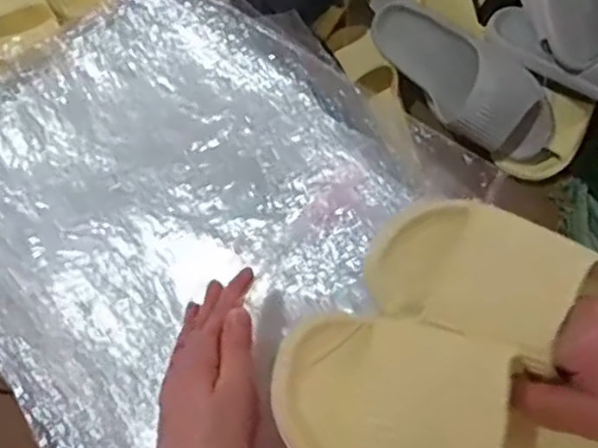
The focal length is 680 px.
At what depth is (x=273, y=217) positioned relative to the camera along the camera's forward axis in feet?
1.937

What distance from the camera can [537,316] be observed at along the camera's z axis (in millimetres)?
439

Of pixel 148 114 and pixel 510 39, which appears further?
pixel 510 39

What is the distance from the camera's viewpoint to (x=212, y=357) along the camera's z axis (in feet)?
1.528

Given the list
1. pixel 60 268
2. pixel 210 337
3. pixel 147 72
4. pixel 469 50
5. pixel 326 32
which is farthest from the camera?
pixel 326 32

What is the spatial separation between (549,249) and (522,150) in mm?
453

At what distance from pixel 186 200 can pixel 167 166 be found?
0.125 feet

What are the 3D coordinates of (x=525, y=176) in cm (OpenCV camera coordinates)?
(30.1, -6.2, 87.8)

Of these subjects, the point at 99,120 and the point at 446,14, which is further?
the point at 446,14

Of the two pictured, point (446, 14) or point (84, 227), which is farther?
point (446, 14)

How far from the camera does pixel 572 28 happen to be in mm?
782

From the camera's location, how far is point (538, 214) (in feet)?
2.856

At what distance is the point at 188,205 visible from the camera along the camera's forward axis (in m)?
0.601

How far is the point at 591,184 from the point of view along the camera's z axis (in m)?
0.880

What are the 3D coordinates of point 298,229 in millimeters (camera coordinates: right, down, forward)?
(0, 4, 582)

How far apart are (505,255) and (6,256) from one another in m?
0.394

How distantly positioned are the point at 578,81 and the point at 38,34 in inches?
26.91

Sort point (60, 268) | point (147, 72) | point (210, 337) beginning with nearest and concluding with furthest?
point (210, 337) → point (60, 268) → point (147, 72)

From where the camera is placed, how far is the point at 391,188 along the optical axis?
588mm

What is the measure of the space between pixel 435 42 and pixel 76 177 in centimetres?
45.9

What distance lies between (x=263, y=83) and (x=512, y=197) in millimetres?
401

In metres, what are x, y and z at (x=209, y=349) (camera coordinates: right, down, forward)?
(-0.058, 0.082, 0.474)

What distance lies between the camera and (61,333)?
1.834 feet
